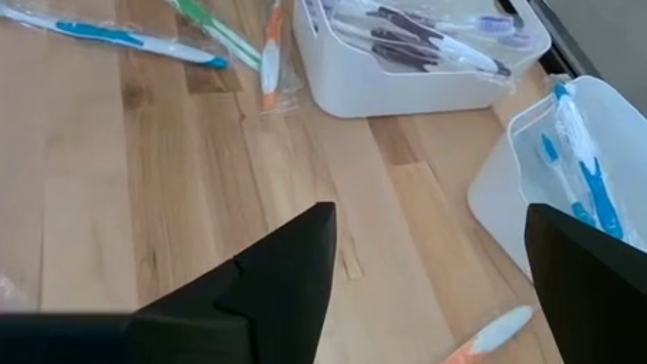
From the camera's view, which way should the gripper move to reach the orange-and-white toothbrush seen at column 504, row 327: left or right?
Right
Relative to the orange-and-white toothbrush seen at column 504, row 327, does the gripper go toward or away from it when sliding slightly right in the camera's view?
Toward
